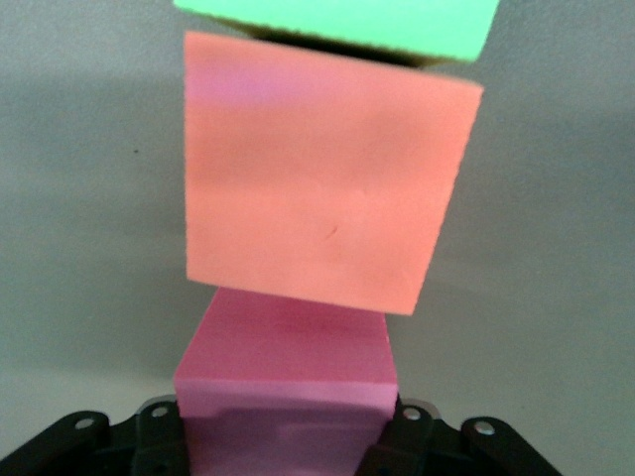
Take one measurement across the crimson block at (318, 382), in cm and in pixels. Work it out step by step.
Physical size: about 5.9 cm
Edge pixels: (175, 382), (396, 382)
Size in pixels = 396 - 175 = 221 px
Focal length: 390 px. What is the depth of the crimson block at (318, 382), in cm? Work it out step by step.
Distance = focal length * physical size / size in pixels = 390 * 5.9 / 221 = 10.4 cm
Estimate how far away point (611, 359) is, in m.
0.18
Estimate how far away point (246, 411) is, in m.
0.10
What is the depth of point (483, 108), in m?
0.13
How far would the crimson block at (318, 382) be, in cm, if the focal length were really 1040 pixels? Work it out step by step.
Distance = focal length * physical size / size in pixels = 1040 * 5.9 / 221 = 27.8 cm
